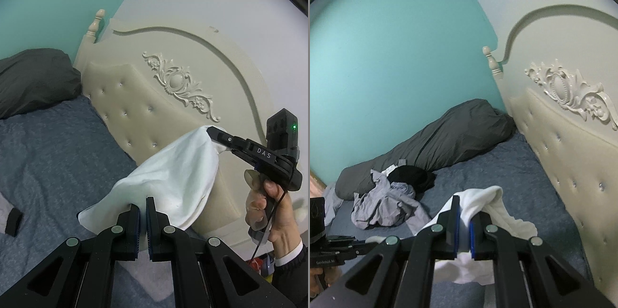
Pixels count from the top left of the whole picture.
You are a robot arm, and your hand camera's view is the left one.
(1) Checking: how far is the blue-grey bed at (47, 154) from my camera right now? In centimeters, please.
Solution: 46.6 centimeters.
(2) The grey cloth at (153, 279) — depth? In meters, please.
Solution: 0.329 meters.
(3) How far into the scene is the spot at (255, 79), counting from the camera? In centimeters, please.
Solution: 31.1 centimeters.
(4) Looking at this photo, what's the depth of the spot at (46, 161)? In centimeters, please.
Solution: 44.9 centimeters.
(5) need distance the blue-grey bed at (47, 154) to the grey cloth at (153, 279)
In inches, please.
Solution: 23.5 inches.
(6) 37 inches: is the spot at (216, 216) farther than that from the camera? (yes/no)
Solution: No.
